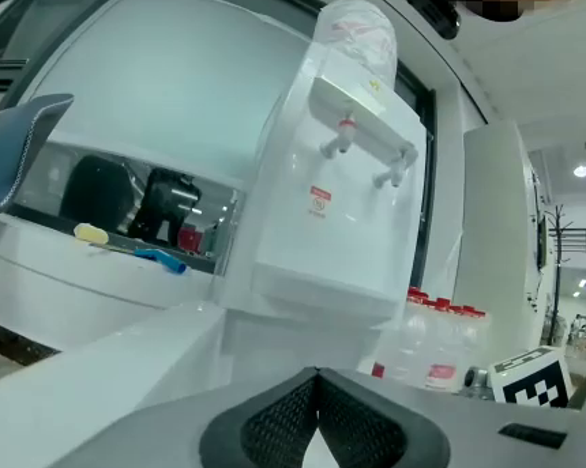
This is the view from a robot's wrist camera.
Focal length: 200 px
* **pixel x=413, y=306 depth value (cm):** 57.2
* **distance camera to pixel x=489, y=163 (cm):** 102.7
* **further back: pixel x=427, y=110 or pixel x=233, y=180:** pixel x=427, y=110
* **nearest pick (pixel x=331, y=86, pixel x=443, y=256):** pixel x=331, y=86
